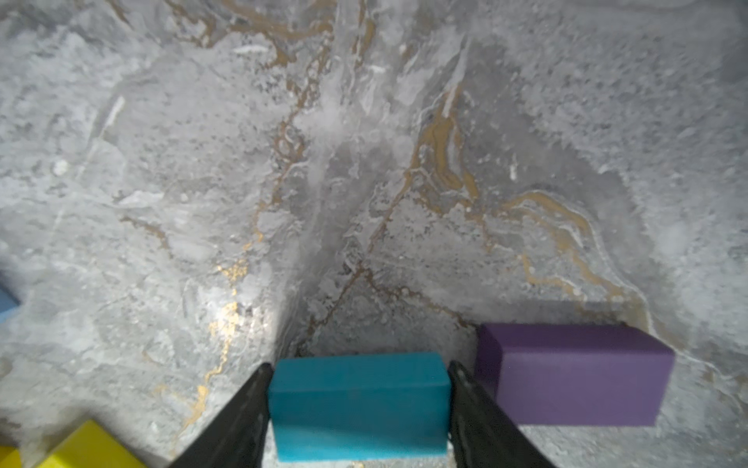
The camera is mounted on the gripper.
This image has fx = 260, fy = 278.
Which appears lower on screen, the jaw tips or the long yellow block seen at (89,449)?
The long yellow block seen at (89,449)

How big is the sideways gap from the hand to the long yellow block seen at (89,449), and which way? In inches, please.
4 inches to the left

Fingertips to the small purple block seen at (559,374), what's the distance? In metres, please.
Around 0.07 metres

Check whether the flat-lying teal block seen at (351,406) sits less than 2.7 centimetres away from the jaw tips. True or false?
True

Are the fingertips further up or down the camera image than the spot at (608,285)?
Down

